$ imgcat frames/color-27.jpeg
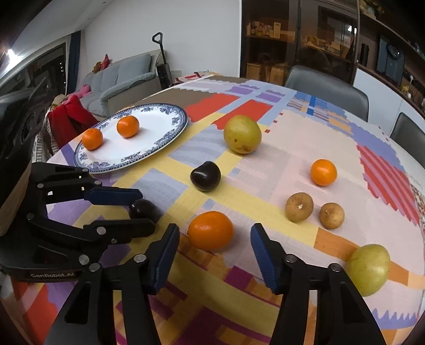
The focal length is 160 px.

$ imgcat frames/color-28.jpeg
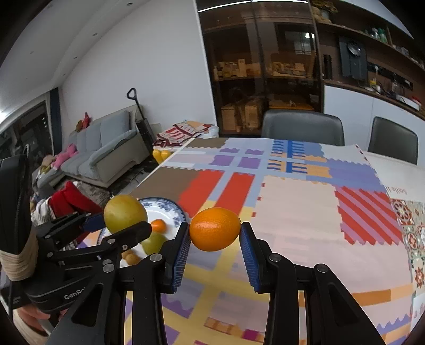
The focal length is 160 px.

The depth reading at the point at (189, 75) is 1.387 m.
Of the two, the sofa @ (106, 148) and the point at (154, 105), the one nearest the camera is the sofa @ (106, 148).
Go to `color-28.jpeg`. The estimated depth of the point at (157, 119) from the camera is 1.851 m.
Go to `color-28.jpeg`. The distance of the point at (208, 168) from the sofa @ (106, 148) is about 1.564 m.
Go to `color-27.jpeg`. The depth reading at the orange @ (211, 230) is 0.110 m.
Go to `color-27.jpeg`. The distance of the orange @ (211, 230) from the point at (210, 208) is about 0.045 m.
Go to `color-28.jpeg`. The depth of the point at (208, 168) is 0.486 m.
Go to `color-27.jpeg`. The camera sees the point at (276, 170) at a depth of 0.189 m.
